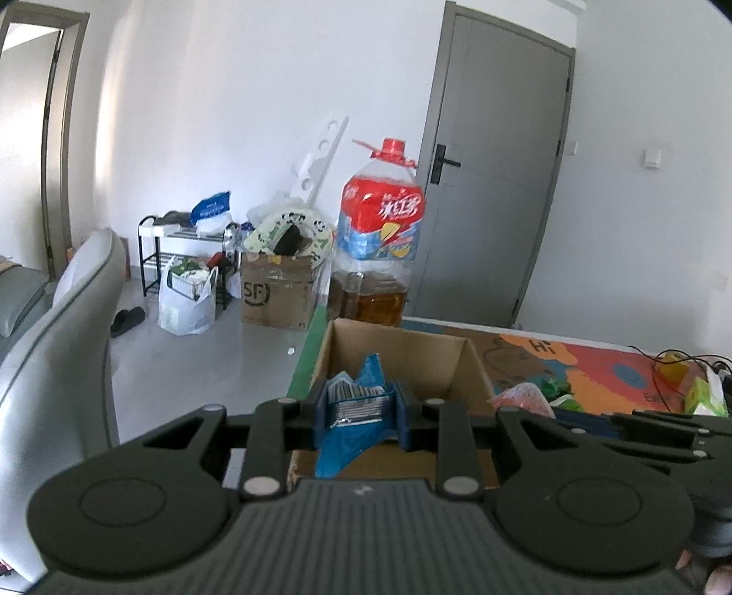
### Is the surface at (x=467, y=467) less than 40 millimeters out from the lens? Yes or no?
no

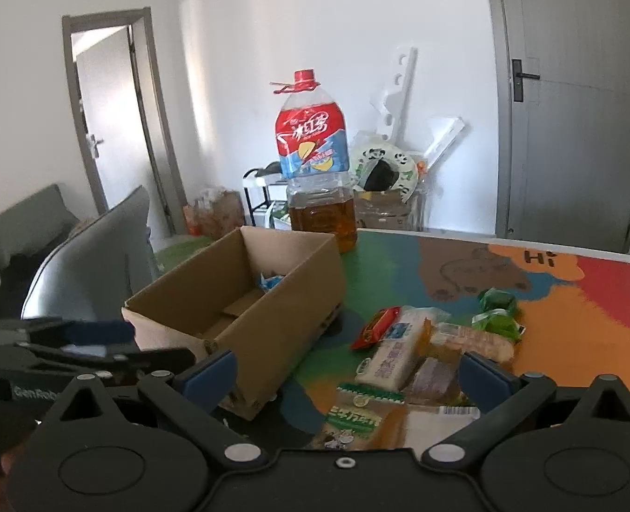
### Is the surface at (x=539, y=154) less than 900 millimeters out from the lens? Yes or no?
no

